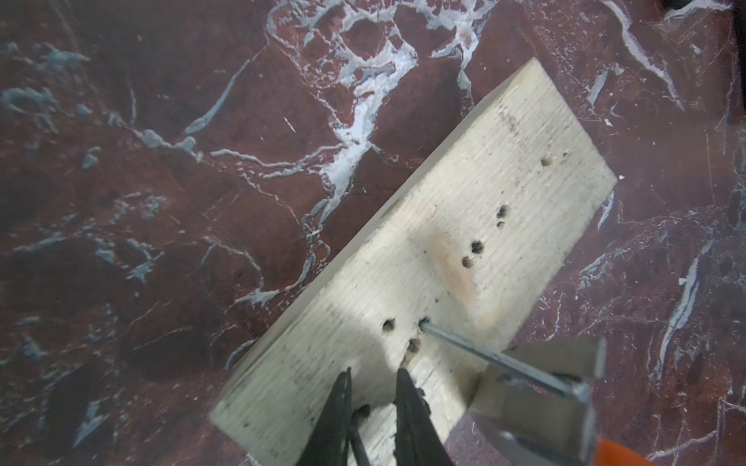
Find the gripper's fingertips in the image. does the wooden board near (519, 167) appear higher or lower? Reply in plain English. In the image, the wooden board near (519, 167) appears higher than the gripper's fingertips.
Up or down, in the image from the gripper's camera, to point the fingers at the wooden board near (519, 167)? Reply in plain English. The answer is up.
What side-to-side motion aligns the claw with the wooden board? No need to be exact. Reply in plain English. Around 7 cm to the right.
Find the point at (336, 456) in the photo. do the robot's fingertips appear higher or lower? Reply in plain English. In the photo, the robot's fingertips appear higher than the point at (336, 456).
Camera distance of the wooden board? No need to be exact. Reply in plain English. I'd estimate 12 cm.
